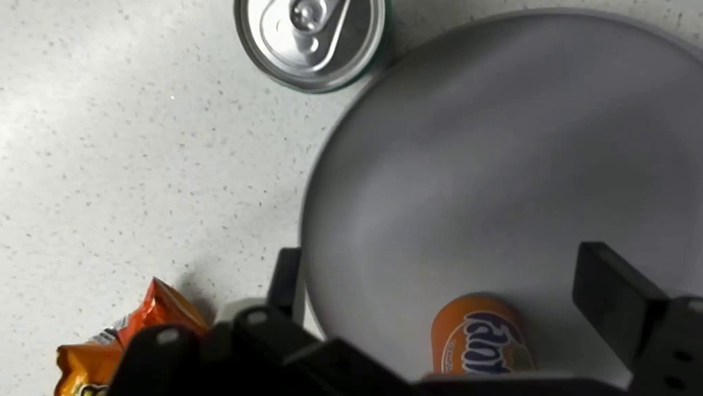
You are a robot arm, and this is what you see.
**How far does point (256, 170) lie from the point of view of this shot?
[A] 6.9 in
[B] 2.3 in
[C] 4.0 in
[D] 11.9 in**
D

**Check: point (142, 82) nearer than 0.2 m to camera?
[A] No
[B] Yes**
A

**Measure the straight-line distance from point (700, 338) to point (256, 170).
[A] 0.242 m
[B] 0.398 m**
A

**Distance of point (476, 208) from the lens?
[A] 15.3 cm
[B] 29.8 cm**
B

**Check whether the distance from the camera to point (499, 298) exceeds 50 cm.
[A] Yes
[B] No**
B

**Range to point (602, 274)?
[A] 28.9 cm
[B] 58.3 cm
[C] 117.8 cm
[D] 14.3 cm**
D

